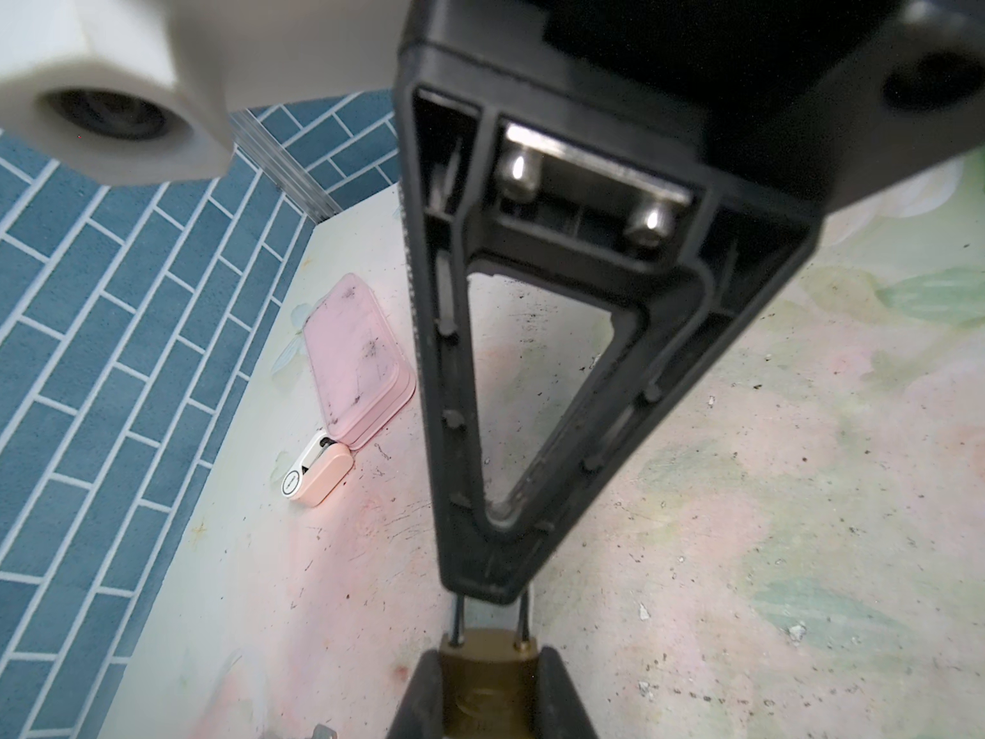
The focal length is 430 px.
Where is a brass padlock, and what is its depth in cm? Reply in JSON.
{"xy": [488, 659], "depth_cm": 8.8}
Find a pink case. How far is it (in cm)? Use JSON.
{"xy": [360, 365], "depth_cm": 39.1}
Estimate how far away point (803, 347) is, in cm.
22.8
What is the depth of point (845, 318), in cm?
22.3
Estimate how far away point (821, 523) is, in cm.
19.3
